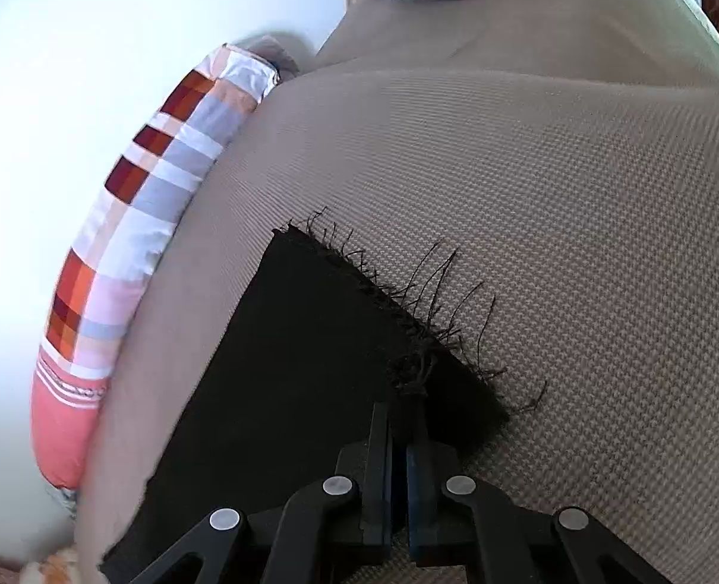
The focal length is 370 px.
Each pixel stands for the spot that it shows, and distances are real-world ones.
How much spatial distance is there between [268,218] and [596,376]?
27.2cm

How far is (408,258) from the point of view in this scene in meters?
0.172

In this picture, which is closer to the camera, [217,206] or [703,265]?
[703,265]

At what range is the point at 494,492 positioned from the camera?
6.8 cm

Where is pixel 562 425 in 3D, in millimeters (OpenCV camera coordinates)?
(63, 41, 96)

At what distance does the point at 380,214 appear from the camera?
204 mm

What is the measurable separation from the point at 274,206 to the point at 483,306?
225mm

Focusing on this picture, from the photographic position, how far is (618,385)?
88 millimetres

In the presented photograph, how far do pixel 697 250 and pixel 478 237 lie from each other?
0.091 metres

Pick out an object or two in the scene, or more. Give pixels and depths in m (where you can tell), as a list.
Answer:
- pants [305,354]: 0.178 m
- mesh [578,247]

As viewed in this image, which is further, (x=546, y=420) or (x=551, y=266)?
(x=551, y=266)

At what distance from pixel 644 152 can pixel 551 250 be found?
0.201 feet

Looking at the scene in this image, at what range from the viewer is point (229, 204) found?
391 mm

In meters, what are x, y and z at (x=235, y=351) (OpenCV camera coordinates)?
(-0.080, 0.037, 0.225)

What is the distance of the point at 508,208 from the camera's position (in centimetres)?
14.6

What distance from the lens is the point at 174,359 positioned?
1.106ft

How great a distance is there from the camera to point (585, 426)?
9.0 centimetres

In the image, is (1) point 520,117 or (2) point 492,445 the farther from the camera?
(1) point 520,117
